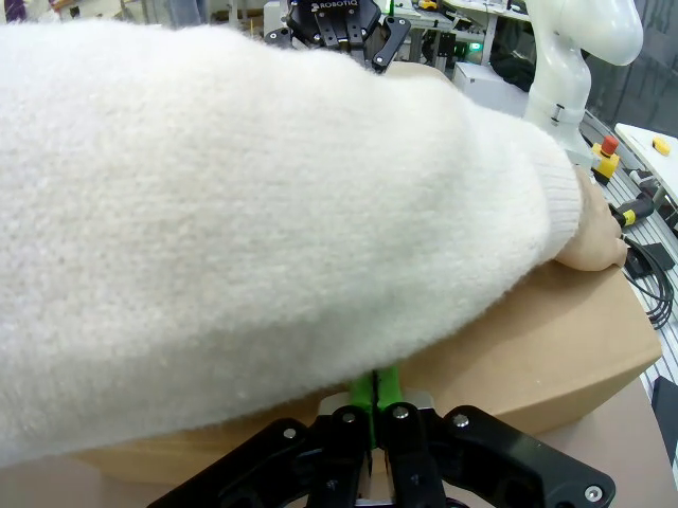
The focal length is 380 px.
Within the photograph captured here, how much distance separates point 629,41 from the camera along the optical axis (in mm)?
377

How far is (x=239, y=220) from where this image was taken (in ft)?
0.233

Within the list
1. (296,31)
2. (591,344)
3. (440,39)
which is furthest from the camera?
(440,39)

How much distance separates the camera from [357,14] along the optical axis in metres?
0.269

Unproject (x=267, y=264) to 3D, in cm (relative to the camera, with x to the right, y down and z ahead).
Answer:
(-1.4, 0.1, 7.5)

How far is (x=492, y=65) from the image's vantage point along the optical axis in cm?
176.8

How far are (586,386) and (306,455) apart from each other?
0.156 meters

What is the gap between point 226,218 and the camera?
0.070 metres

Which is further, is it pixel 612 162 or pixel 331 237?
pixel 612 162

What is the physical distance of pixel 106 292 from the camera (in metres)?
0.060

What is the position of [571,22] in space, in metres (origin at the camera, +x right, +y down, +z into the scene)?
(0.369, -0.374, 0.443)

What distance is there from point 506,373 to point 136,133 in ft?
0.573

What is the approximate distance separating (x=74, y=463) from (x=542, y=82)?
31.77 inches

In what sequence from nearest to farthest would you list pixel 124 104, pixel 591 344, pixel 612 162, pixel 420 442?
pixel 124 104
pixel 420 442
pixel 591 344
pixel 612 162

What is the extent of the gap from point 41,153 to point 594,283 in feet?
0.868

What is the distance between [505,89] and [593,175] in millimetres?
1241

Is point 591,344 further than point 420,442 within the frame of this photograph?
Yes

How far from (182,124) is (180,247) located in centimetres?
2.3

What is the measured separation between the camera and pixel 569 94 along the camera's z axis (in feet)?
1.759

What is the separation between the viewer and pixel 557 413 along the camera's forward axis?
190 mm

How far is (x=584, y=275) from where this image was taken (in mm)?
208

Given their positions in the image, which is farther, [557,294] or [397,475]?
[557,294]

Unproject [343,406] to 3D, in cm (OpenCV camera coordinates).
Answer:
(0.2, 4.3, 10.7)
